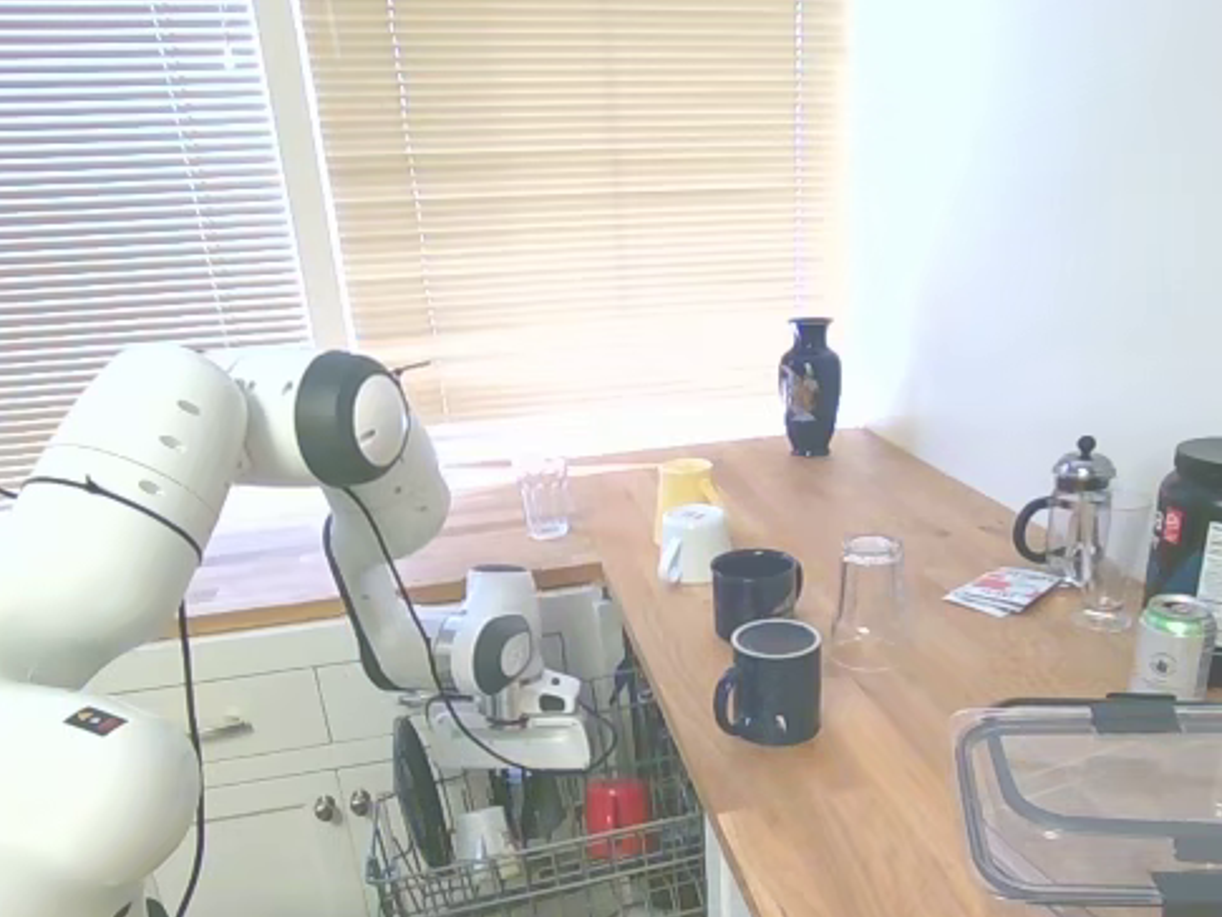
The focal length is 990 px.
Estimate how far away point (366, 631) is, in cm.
105.8
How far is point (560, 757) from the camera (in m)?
1.202
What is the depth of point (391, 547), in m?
0.919
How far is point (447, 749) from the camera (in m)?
1.214
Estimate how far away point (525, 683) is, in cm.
116.5
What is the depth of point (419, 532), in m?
0.912
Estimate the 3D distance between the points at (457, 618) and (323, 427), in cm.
39.5
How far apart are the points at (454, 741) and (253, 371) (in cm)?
59.7
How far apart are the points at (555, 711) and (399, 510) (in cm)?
38.0
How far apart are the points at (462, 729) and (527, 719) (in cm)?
8.5
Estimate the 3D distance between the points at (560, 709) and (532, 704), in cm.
3.3
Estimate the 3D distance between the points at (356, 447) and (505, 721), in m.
0.537
